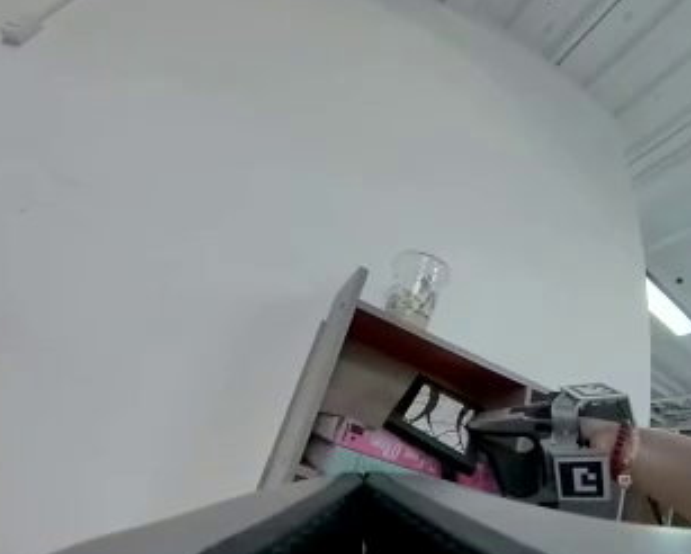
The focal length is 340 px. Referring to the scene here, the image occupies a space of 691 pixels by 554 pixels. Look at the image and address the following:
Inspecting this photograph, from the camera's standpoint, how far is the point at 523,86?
1.094 meters

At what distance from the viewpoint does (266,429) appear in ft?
1.494

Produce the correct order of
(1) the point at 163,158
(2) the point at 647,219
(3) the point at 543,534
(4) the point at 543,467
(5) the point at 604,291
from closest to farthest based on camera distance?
1. (3) the point at 543,534
2. (4) the point at 543,467
3. (1) the point at 163,158
4. (5) the point at 604,291
5. (2) the point at 647,219

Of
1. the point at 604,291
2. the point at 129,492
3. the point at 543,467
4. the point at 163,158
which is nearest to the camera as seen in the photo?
the point at 543,467

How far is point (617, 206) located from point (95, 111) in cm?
154.9

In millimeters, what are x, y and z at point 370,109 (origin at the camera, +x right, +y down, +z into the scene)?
(56, -396, 766)

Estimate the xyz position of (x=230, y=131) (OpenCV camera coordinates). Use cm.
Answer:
(-22.1, -28.4, 62.7)

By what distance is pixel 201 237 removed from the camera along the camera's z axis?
533mm

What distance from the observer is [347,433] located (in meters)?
0.336

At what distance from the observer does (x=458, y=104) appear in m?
0.893

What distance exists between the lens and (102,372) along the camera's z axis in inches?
16.36

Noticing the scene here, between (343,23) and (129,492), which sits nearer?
(129,492)

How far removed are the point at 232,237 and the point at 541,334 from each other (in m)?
0.663

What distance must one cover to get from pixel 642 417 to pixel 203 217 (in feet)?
3.899

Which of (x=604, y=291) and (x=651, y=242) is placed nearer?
(x=604, y=291)

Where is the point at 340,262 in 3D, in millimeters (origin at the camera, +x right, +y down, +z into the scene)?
(-8, -26, 593)

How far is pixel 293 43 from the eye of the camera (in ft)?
2.567

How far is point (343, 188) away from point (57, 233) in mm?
508

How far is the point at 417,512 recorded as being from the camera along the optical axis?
0.240ft

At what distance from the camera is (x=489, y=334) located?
63.7 cm

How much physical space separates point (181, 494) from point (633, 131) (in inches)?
92.27

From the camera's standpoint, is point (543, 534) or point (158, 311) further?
point (158, 311)

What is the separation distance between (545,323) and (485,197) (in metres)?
0.330
